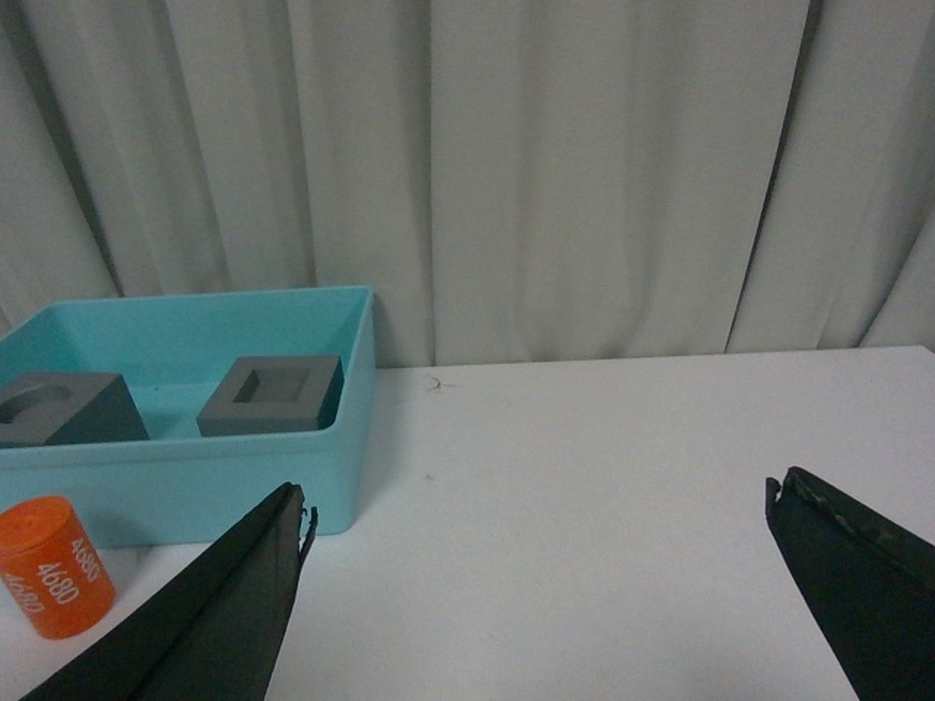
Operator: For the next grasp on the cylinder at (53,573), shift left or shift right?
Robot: left
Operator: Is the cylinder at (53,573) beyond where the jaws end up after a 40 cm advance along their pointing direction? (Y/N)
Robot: N
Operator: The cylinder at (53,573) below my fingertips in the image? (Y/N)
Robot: Y
